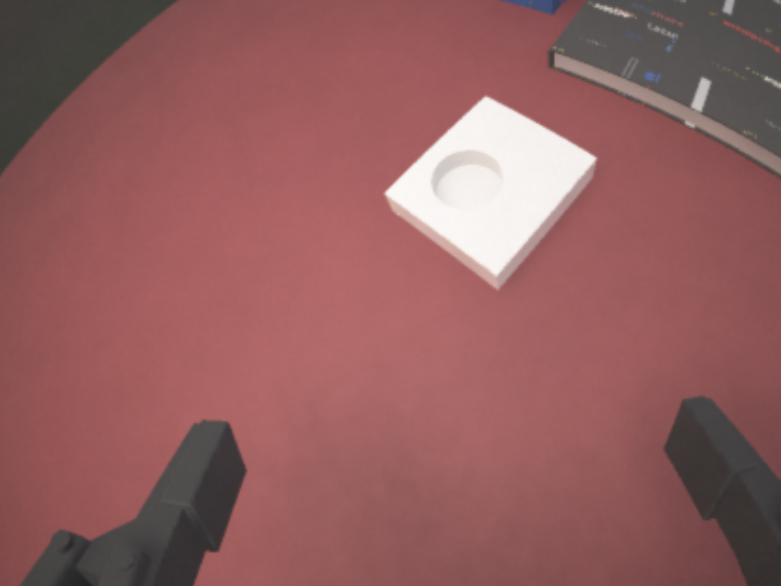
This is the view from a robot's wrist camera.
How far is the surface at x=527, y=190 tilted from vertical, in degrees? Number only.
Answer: 90
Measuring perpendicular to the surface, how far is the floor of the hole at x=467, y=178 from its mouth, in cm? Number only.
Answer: 1
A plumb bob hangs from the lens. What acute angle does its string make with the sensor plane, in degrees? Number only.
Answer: 65
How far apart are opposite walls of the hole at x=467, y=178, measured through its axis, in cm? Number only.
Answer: 3
